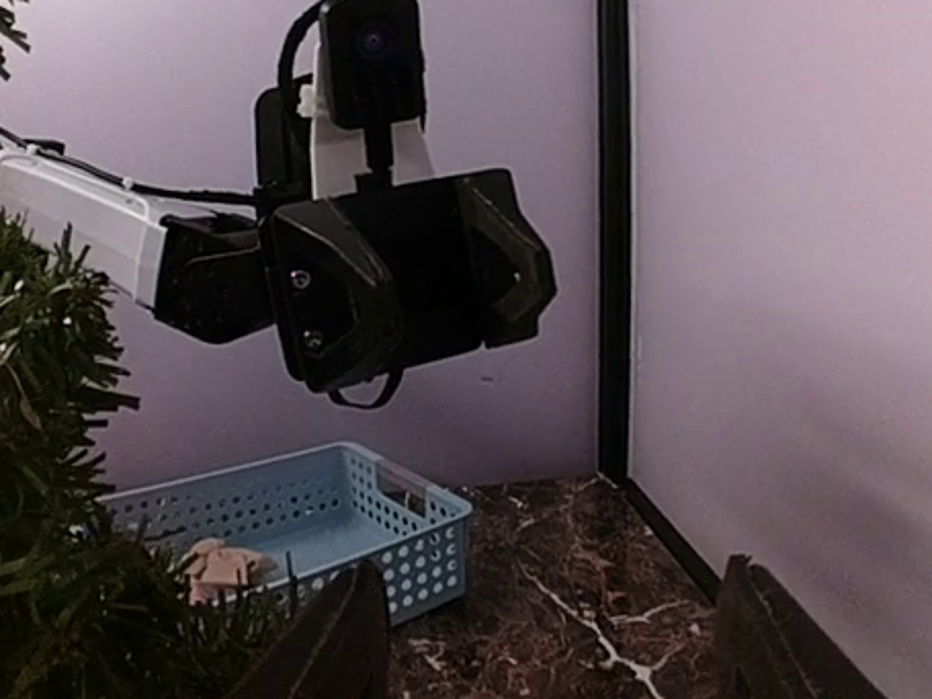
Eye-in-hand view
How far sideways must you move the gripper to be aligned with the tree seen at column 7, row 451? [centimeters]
Probably 8.5 cm to the left.
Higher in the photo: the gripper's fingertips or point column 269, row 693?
The gripper's fingertips are higher in the photo.
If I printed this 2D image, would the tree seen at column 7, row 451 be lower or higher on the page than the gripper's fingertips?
The tree seen at column 7, row 451 is higher in the 2D image.
